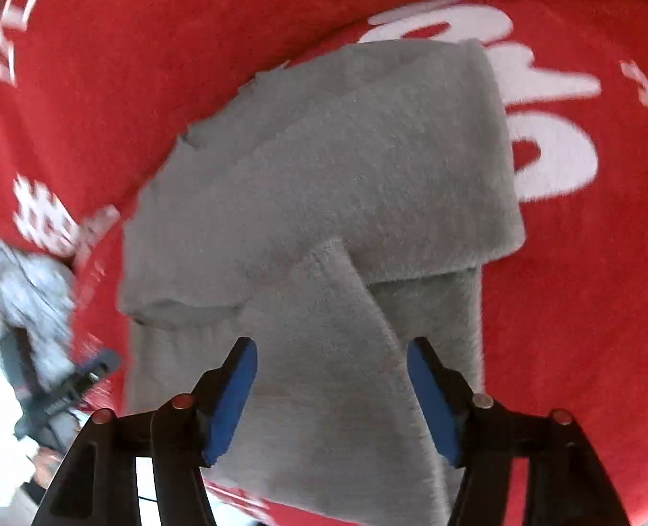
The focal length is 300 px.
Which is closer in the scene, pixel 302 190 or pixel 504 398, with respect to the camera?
pixel 504 398

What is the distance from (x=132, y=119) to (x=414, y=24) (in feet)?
1.05

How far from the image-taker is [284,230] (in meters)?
0.20

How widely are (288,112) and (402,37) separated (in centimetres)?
12.1

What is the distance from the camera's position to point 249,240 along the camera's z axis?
21.5cm

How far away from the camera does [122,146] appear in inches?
12.20

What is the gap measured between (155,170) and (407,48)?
0.40 meters

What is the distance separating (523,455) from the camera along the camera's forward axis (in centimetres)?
5.8

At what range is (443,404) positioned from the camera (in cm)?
7.7

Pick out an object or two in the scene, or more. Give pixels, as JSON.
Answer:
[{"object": "red cloth", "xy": [601, 324]}, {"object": "grey patterned sleeve", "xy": [25, 286]}]

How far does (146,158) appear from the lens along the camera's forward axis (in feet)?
1.18

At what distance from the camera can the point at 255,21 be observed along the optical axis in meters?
0.19

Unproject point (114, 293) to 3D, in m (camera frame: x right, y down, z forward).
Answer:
(-0.394, 0.055, 0.452)

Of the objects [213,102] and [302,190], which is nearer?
[302,190]

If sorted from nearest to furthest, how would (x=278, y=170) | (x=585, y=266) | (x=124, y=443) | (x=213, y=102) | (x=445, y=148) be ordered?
(x=124, y=443)
(x=585, y=266)
(x=445, y=148)
(x=278, y=170)
(x=213, y=102)

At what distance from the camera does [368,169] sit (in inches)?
6.77

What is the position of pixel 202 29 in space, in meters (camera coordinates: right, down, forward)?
(-0.111, -0.210, 0.187)

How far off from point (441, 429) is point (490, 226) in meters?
0.10
